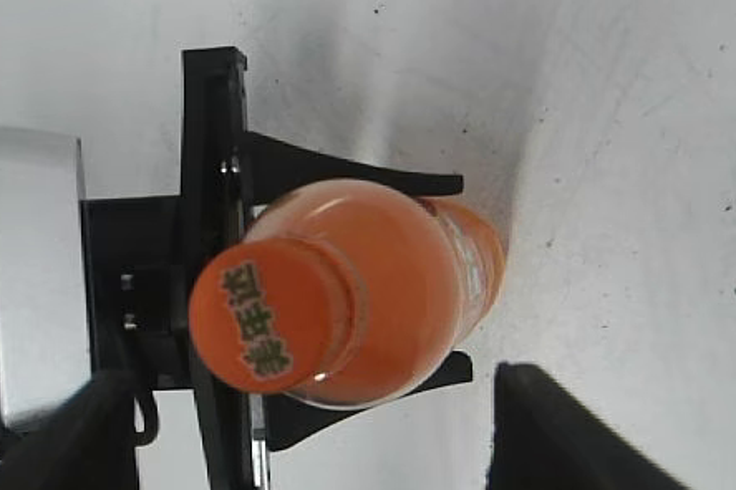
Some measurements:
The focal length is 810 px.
lateral delta fingertips to the cap at [271, 315]
Tell me briefly.
For the cap at [271, 315]: 0.007 m to the left.
Horizontal and vertical move so the jaws point at the bottle at [343, 298]? Tell me briefly.
0.006 m to the right and 0.003 m up, roughly.
My hand camera: how far up or down to the cap at [271, 315] from my aim? Answer in a sentence.
Moving 0.004 m up aligns it.
Advance the TCP 0.08 m along its approach direction: would it remain short of the bottle at [343, 298]? Write 1 for yes and 0 for no.
0
